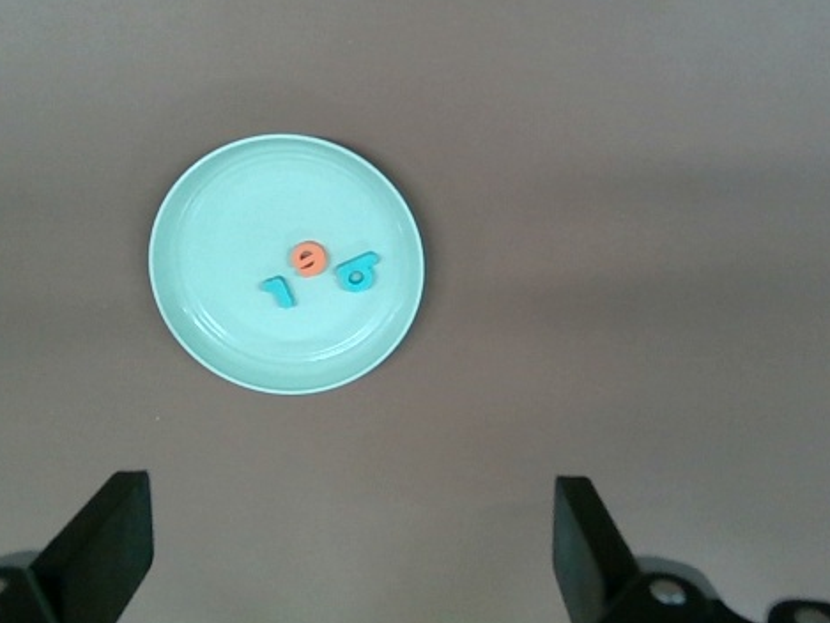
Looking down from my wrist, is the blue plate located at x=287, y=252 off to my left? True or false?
true
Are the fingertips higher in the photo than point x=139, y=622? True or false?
True.
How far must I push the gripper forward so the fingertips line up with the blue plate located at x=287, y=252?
Approximately 35.6 cm.
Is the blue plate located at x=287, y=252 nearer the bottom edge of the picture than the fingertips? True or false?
False.
